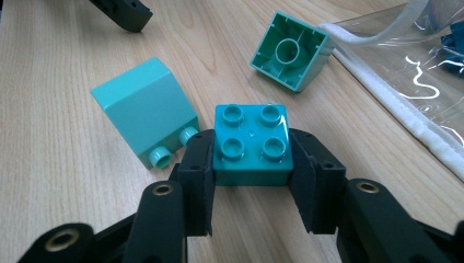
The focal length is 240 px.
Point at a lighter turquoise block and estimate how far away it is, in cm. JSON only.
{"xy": [143, 109], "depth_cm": 9.8}
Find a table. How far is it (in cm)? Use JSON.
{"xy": [65, 180], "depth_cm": 10.9}
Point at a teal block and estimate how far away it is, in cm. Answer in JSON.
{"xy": [252, 144], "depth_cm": 8.8}
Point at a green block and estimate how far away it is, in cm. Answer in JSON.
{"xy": [289, 50], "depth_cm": 13.0}
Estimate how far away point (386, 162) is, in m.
0.113
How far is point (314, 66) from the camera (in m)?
0.124
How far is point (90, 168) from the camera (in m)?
0.112
